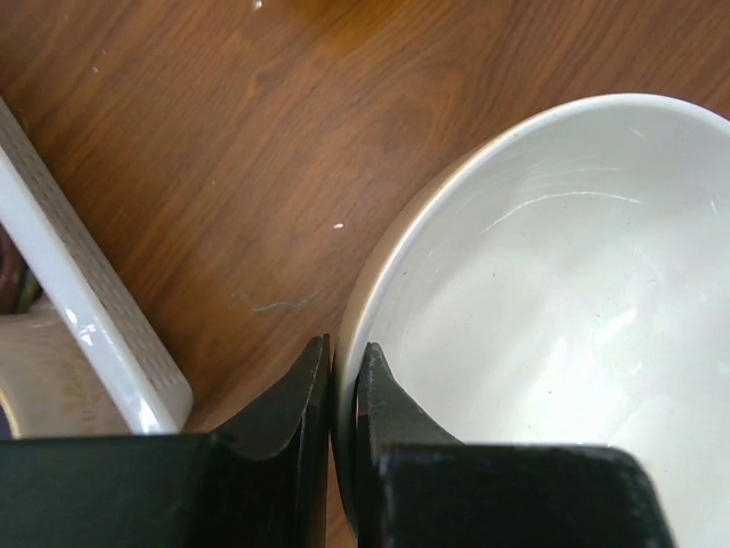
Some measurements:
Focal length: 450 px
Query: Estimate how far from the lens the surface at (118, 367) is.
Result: 0.147 m.
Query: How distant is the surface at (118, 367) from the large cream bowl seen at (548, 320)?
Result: 0.175 m.
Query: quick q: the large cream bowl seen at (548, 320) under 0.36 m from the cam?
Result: Yes.
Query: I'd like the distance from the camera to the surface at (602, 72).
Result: 0.248 m.
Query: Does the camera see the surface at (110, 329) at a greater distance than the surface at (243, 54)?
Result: No.
